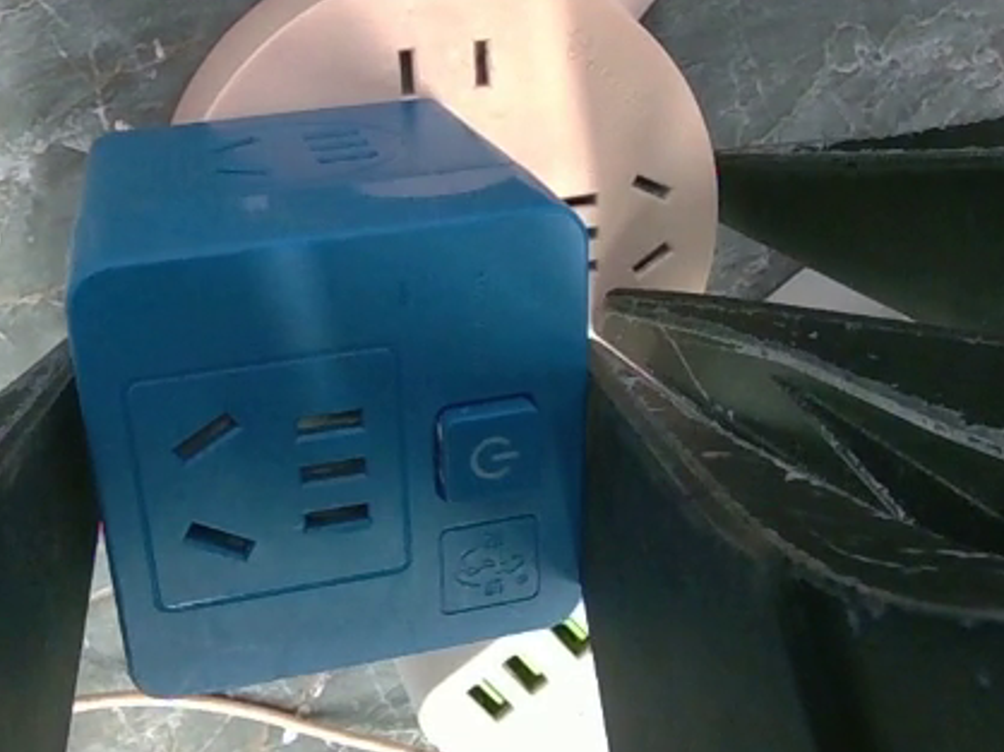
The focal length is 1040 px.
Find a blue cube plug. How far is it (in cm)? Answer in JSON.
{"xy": [332, 279], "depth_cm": 11.6}
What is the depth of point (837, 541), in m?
0.079
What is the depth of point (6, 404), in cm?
11.6
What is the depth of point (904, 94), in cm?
22.5
